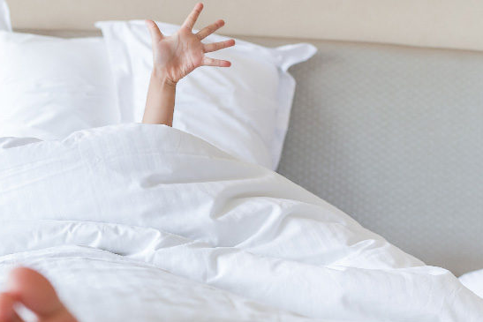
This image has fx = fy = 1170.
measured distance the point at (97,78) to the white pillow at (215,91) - 0.35 m
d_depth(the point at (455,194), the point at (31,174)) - 1.21 m
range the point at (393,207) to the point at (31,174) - 1.60 m
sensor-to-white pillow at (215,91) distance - 3.48 m
